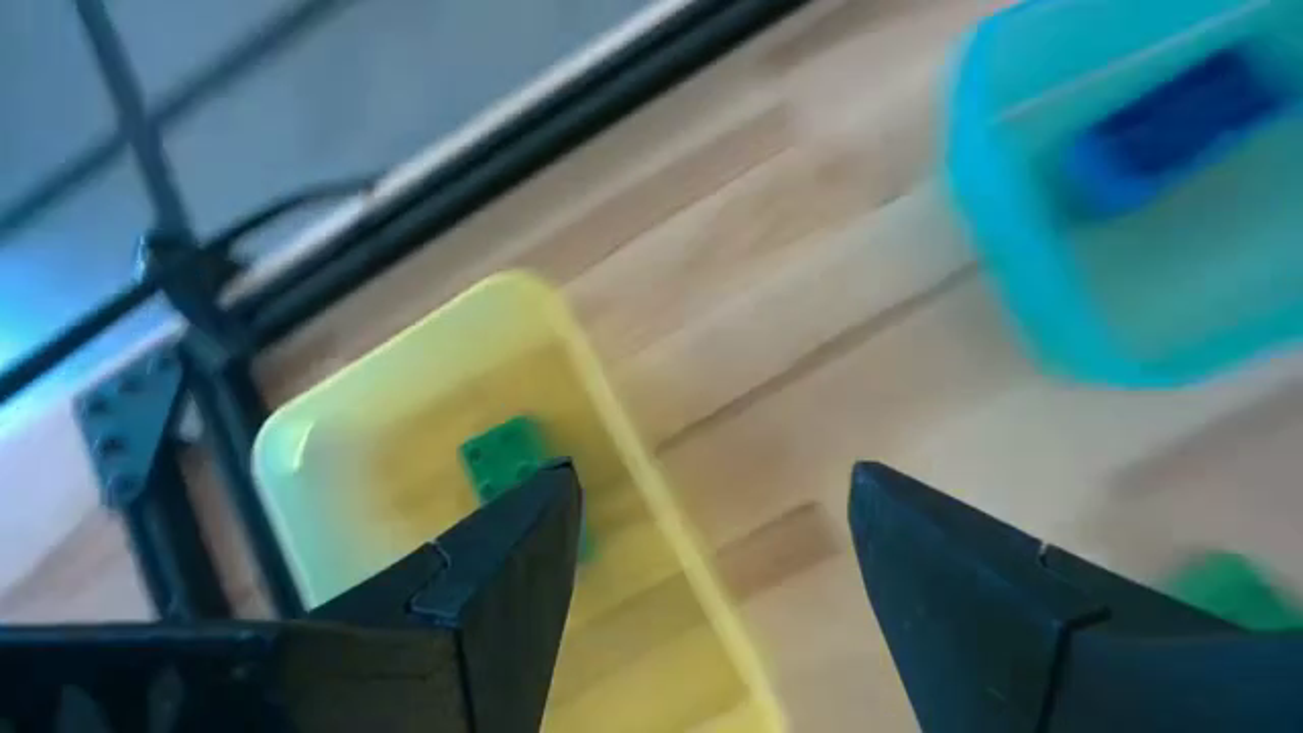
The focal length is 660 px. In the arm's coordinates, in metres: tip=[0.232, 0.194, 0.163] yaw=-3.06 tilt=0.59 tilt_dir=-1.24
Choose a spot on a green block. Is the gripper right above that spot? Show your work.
Green block: at (501, 455)
Where the gripper would land: (751, 506)
Gap right in the image ≈ -0.098 m
Gap up in the image ≈ 0.020 m
Image right, in the arm's axes = (cos(yaw), sin(yaw)) = (cos(-3.06), sin(-3.06)) = (-0.997, -0.082)
Image up, in the arm's axes = (-sin(yaw), cos(yaw)) = (0.082, -0.997)
Move = gap right * image right + gap up * image up = -0.098 * (-0.997, -0.082) + 0.020 * (0.082, -0.997) = (0.099, -0.012) m
New position = tip + move = (0.232, 0.194) + (0.099, -0.012) = (0.331, 0.182) m
Length of the move = sqrt(0.099^2 + (-0.012)^2) = 0.100 m
Lined up (within 0.02 m)? 0.100 >= 0.02, so no
